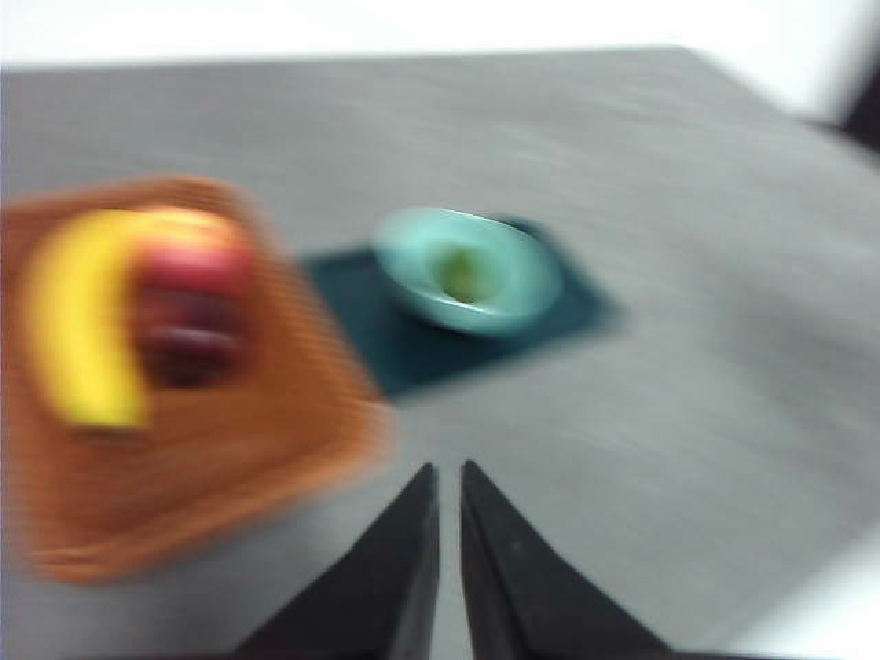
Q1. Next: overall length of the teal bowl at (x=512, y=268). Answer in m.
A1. 0.178 m.

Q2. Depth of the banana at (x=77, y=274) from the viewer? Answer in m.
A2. 0.433 m.

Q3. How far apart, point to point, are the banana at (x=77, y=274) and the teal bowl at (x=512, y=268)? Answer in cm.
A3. 33.1 cm.

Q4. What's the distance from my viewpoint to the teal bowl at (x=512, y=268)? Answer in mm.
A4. 545 mm.

